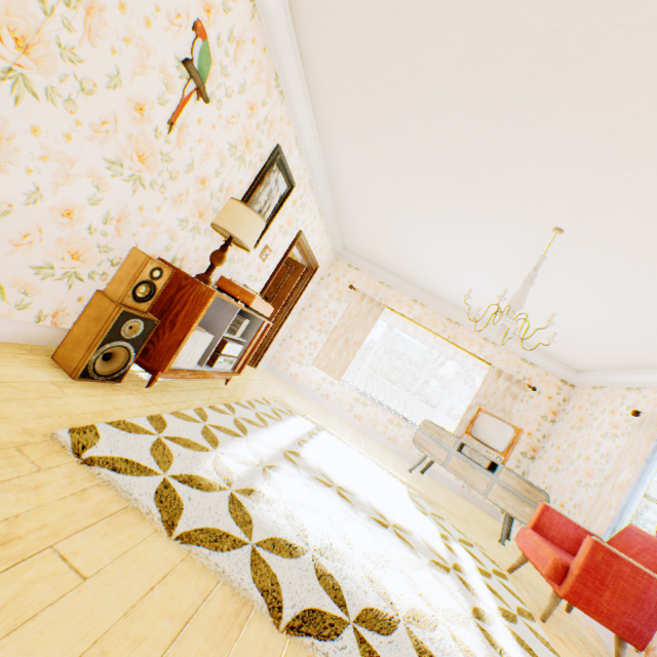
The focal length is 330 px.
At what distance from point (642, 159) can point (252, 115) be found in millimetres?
3015

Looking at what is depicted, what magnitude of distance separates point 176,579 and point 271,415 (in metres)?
2.77

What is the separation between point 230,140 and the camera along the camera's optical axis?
2938 mm

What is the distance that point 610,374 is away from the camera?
211 inches

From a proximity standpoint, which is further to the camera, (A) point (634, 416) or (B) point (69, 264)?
(A) point (634, 416)

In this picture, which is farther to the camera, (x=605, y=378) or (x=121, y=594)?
(x=605, y=378)

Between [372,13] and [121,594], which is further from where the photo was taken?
[372,13]

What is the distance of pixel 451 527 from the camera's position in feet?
13.1

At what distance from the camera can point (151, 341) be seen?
2.74 meters

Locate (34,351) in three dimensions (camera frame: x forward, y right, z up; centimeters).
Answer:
(224, -200, -16)

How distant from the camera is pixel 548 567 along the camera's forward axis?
3006 mm

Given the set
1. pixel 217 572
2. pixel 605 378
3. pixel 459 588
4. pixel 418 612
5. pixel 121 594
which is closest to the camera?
pixel 121 594

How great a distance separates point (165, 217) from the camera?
276 centimetres

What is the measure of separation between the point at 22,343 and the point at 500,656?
11.9 feet

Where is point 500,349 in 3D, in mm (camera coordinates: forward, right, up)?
(6645, 3478, -426)

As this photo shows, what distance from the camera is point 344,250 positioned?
287 inches

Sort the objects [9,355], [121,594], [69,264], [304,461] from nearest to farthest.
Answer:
[121,594]
[9,355]
[69,264]
[304,461]

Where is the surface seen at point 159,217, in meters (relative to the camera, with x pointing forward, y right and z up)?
(2.70, -1.39, 0.92)

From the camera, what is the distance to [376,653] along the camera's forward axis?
56.1 inches

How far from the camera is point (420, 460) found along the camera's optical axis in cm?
569

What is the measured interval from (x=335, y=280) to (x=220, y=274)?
376 cm

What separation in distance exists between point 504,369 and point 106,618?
22.9ft

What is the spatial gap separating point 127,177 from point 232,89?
3.77 ft
